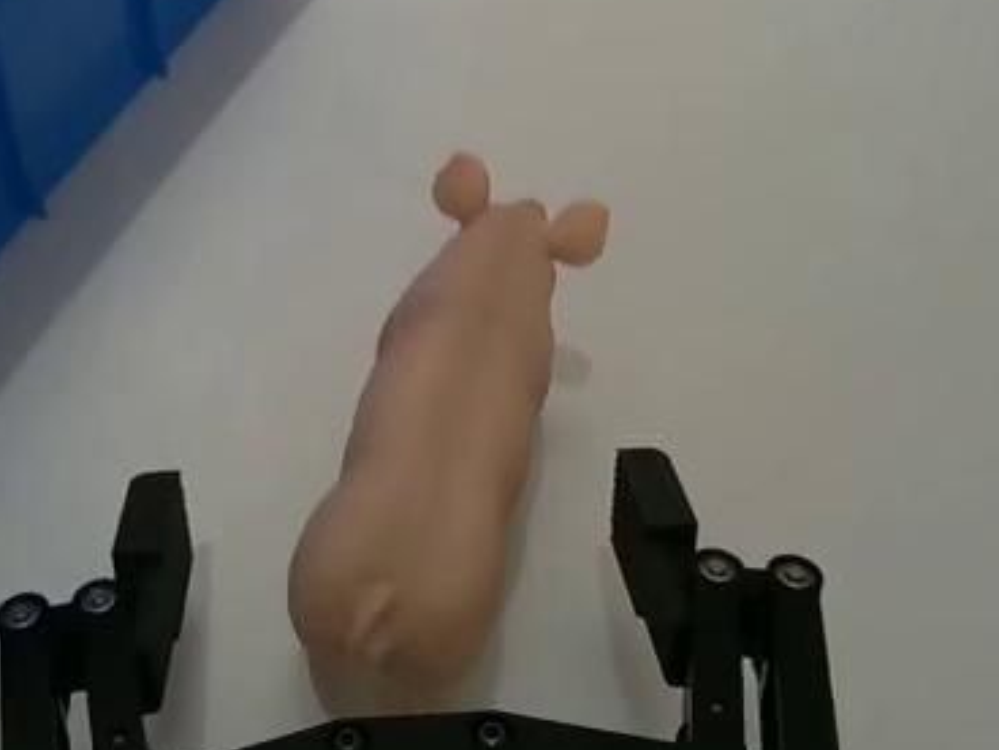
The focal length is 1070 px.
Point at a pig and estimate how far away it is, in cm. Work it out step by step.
Location: (443, 381)
Opposite edges: (354, 416), (528, 480)
Size in pixels = √((528 - 354)² + (480 - 416)²) = 185 px
True size ≈ 2.7 cm
Distance = focal length × true size / size in pixels = 1070 × 2.7 / 185 = 15.6 cm
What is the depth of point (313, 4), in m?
0.268
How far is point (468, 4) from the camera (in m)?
0.275
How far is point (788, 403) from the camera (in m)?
0.212
